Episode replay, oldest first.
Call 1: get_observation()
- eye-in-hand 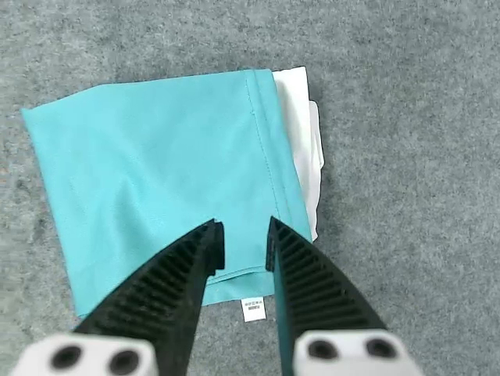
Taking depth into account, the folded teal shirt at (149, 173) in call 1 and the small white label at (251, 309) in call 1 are 4.2 inches apart.
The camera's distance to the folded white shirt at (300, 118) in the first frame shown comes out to 9.8 inches.
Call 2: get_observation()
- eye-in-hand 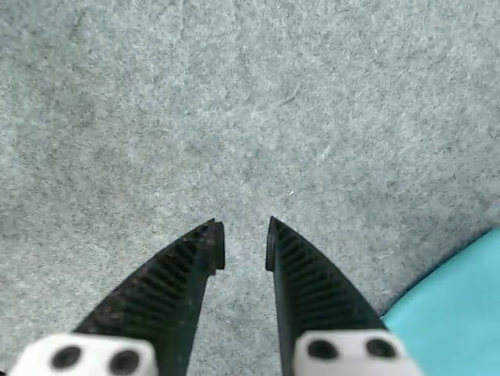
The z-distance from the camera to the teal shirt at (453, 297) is 9.2 inches.
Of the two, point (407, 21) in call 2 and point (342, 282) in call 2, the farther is point (407, 21) in call 2.
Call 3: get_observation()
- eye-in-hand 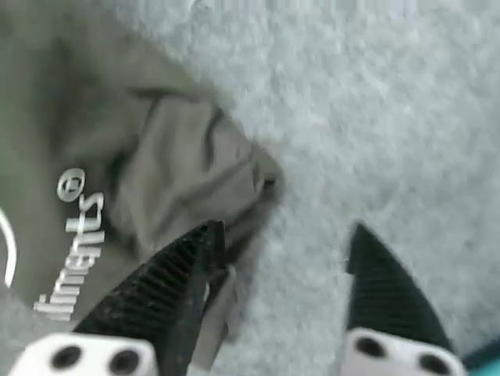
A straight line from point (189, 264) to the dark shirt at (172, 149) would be 2.6 inches long.
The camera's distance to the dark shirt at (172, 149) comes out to 6.3 inches.
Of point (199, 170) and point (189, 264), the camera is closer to point (189, 264).
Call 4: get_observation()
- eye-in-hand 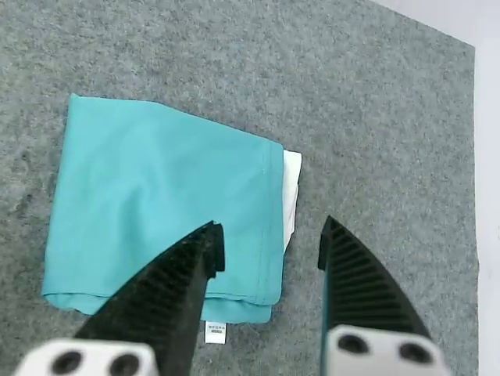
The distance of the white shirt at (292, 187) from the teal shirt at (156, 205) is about 4.8 inches.
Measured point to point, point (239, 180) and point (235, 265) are 2.5 inches apart.
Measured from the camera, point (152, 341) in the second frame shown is 3.1 inches away.
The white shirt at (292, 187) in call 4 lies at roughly 12.3 inches from the camera.
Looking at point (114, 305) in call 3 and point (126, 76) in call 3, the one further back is point (126, 76) in call 3.
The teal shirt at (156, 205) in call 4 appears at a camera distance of 9.9 inches.
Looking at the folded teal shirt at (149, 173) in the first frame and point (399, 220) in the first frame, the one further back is point (399, 220) in the first frame.
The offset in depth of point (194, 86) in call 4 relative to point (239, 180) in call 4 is 2.0 inches.
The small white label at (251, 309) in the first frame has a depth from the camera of 8.8 inches.
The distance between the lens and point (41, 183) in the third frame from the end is 9.3 inches.
